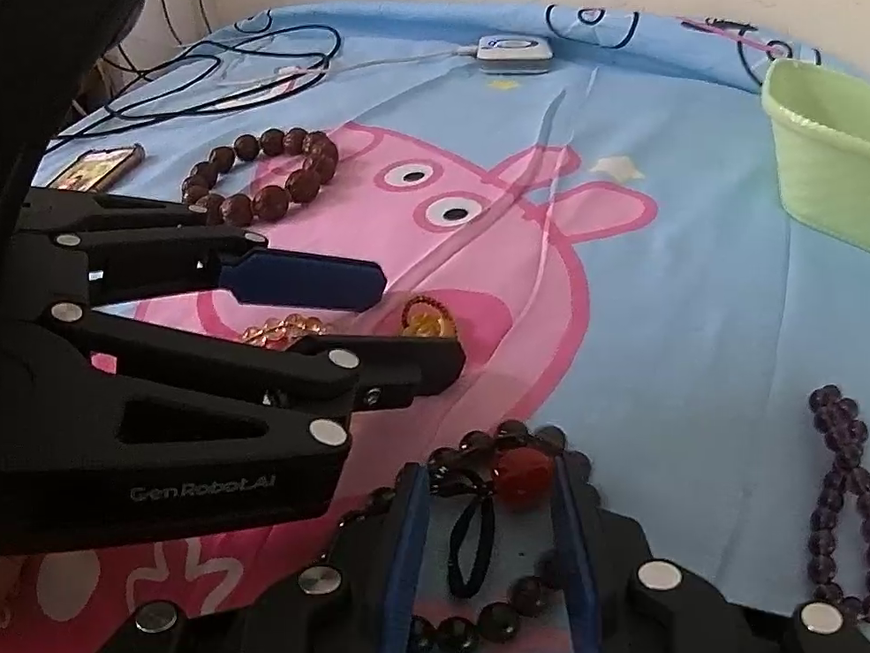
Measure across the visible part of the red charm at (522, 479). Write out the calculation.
Actual size ≈ 1.5 cm
Edge pixels: (522, 447), (522, 507)
Apparent size = 507 - 447 = 60 px
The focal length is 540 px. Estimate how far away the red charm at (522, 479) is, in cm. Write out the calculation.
Depth = focal length * actual size / apparent size = 540 * 1.5 / 60 = 13.5 cm
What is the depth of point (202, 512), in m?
0.078
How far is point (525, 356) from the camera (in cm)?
17.0
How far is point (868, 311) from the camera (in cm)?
18.0
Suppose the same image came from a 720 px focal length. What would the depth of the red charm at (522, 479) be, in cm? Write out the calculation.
Depth = focal length * actual size / apparent size = 720 * 1.5 / 60 = 18.0 cm
